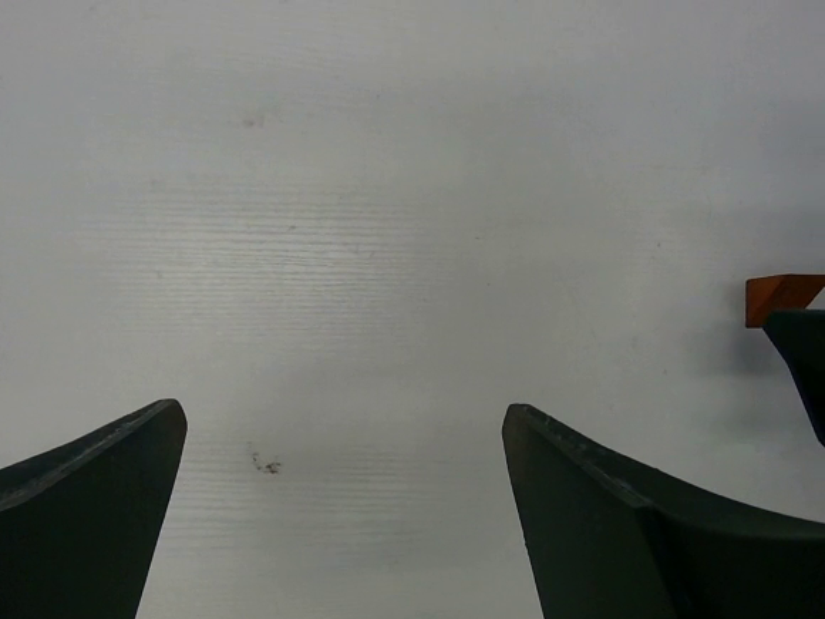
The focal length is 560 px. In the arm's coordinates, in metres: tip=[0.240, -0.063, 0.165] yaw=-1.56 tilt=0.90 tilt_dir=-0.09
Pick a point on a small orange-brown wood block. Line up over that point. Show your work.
Small orange-brown wood block: pixel (773, 292)
Spot straight below the gripper: (318, 385)
Gap right in the image ≈ 0.255 m
Gap up in the image ≈ 0.052 m
Image right, in the arm's axes = (cos(yaw), sin(yaw)) = (cos(-1.56), sin(-1.56)) = (0.011, -1.000)
Image up, in the arm's axes = (-sin(yaw), cos(yaw)) = (1.000, 0.011)
Move = gap right × image right + gap up × image up = 0.255 × (0.011, -1.000) + 0.052 × (1.000, 0.011) = (0.055, -0.254) m
New position = tip + move = (0.240, -0.063) + (0.055, -0.254) = (0.295, -0.317) m
Distance to move = √(0.055² + (-0.254)²) = 0.260 m
Lined up before moving (within 0.02 m)? 0.260 ≥ 0.02, so no
